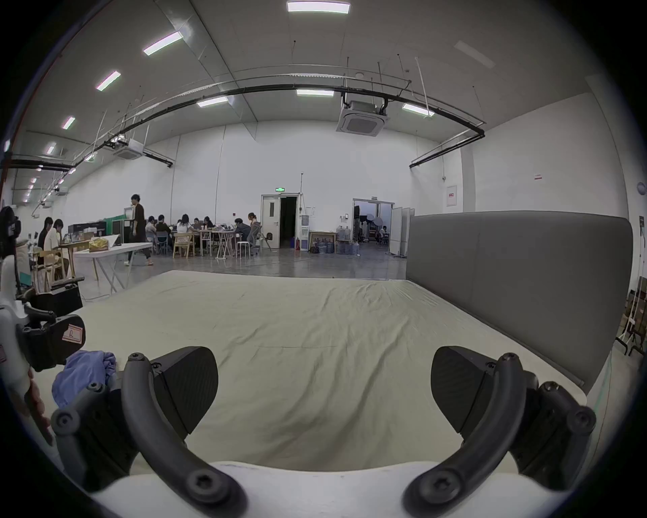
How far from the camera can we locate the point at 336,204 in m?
7.294

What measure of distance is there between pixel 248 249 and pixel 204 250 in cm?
170.7

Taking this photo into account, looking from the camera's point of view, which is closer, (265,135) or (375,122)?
(375,122)

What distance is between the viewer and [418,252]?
1.271 m

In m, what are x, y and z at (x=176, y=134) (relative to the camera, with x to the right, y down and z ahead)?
(-6.821, -5.791, 5.859)

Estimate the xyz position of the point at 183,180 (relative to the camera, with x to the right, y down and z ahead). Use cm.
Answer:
(-616.4, -348.9, 652.7)

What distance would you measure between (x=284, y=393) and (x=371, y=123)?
4742 mm

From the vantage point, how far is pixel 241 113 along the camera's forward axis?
16.044 ft

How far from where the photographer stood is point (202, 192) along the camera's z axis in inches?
265.38

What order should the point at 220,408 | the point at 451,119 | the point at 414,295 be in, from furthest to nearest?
1. the point at 451,119
2. the point at 414,295
3. the point at 220,408

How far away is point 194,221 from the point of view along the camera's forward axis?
5946mm

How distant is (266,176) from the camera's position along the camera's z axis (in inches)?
271.57

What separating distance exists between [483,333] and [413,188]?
325.48 inches

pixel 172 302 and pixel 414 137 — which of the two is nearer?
pixel 172 302

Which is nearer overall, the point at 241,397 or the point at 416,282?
the point at 241,397

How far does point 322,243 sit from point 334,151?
3.819m

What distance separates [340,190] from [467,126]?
16.699 ft

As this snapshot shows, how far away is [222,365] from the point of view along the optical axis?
0.415 m

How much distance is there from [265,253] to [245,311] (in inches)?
224.74

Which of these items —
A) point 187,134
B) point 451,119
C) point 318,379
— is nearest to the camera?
point 318,379

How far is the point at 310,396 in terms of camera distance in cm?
35.5

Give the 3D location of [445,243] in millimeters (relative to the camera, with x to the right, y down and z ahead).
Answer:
(709, -89, 966)

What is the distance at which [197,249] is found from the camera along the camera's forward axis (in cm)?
529.2
